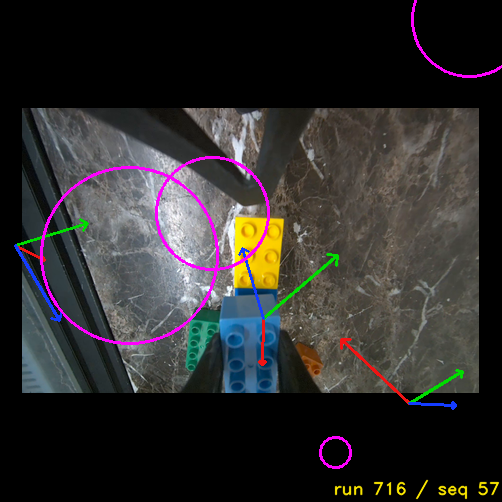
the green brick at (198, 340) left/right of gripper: left
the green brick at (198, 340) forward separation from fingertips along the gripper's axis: 2.0 inches
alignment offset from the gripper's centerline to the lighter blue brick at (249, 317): 0.0 inches left; 0.9 inches up
